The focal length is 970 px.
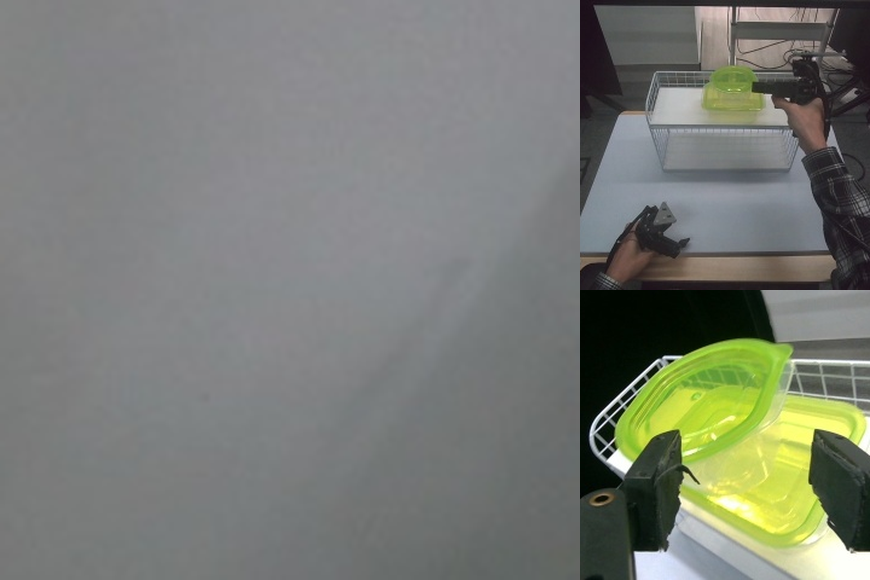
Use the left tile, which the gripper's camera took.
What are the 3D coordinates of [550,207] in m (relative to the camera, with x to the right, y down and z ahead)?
(0.030, -0.010, 0.119)

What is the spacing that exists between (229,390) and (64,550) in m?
0.025

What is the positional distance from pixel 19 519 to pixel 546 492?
56 mm

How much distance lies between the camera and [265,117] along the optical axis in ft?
0.389

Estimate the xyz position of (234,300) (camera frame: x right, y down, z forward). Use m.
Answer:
(-0.007, 0.001, 0.111)

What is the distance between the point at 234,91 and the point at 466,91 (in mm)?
29

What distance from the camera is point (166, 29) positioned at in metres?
0.121

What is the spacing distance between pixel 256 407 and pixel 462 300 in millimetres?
27

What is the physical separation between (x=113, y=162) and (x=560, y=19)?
59 millimetres

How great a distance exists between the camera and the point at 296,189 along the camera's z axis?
116 millimetres

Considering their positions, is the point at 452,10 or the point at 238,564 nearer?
the point at 238,564

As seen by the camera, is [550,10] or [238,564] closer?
[238,564]

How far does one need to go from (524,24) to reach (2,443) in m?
0.082

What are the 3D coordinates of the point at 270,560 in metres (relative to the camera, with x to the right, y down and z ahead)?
(-0.002, 0.028, 0.104)

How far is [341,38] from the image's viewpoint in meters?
0.123

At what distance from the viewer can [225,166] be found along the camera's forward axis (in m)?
0.116

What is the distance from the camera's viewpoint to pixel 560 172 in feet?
0.393

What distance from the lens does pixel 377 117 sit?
0.120m

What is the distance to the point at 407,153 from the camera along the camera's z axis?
0.119 meters

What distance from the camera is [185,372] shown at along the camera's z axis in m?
0.108
